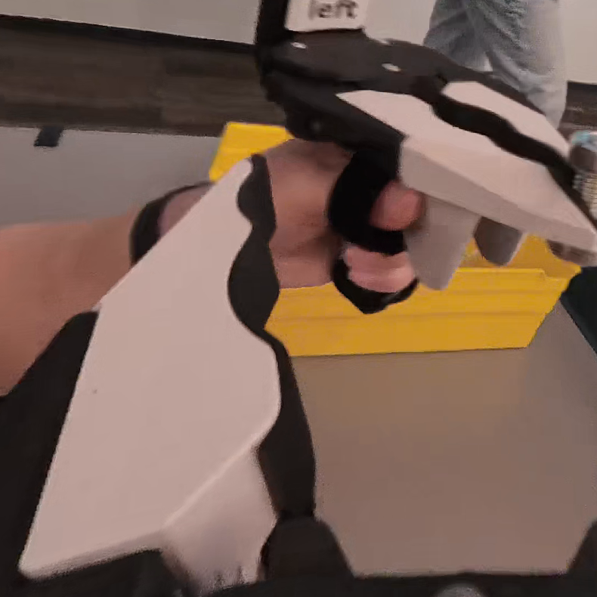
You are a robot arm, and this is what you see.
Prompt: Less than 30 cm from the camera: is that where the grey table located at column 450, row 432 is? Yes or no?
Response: No

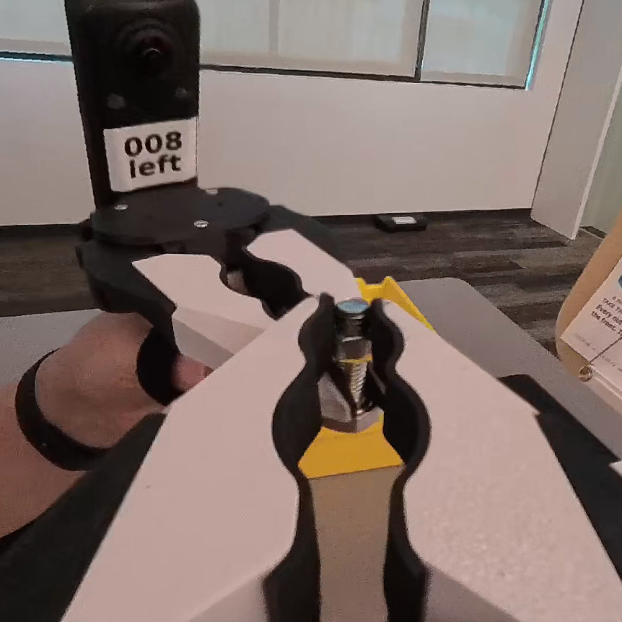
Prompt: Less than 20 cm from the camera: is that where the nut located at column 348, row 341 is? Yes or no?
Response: Yes

